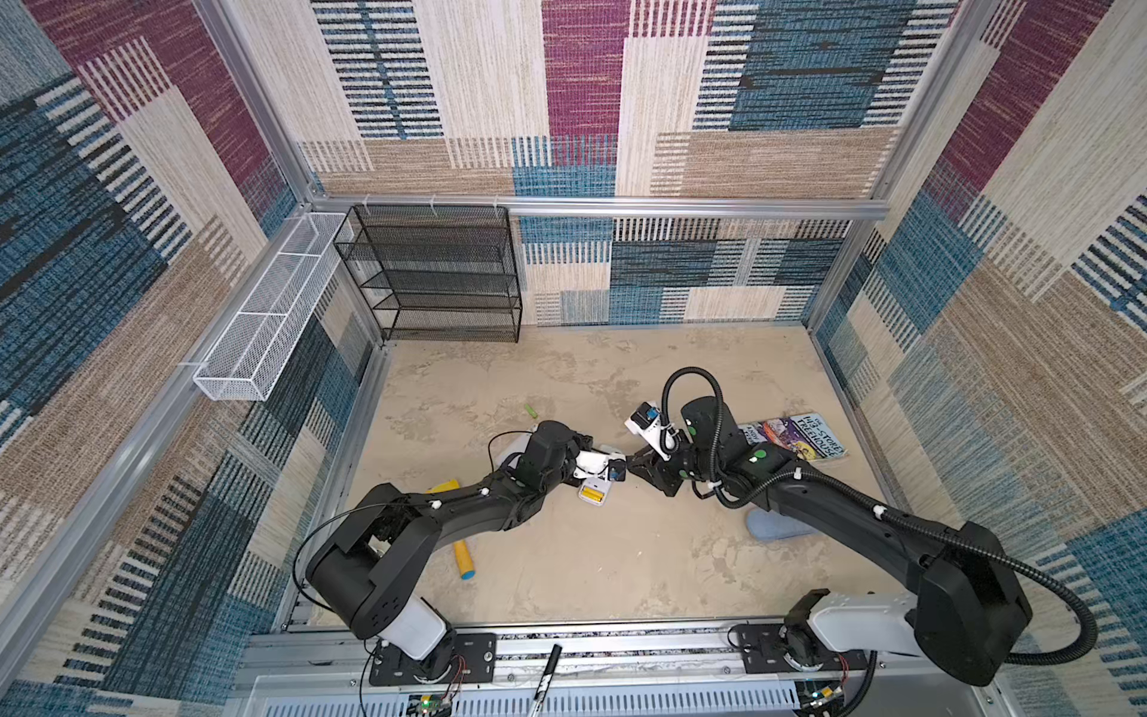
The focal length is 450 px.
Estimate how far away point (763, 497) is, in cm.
58.6
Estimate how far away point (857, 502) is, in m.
0.506
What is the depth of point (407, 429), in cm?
104.0
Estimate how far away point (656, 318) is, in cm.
126.8
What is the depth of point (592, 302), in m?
1.224
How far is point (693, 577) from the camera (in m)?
0.835
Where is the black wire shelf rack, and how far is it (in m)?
(425, 273), 1.130 m
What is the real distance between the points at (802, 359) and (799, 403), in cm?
14.6
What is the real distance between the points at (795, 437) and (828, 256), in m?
0.468
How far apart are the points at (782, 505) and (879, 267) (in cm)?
71.6
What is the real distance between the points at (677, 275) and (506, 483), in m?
0.736
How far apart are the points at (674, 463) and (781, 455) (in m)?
0.171
